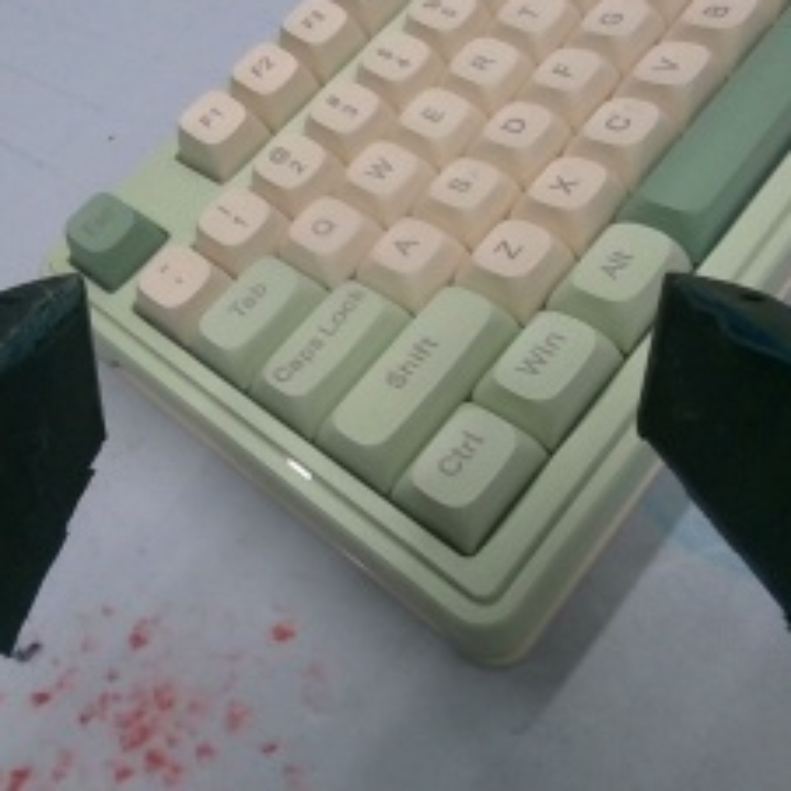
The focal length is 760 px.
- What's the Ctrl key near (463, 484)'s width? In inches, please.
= 0.6
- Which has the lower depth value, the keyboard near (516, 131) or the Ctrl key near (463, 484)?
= Ctrl key
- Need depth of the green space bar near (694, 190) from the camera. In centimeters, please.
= 14.2
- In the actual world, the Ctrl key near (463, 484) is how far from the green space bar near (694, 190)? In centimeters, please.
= 7.2
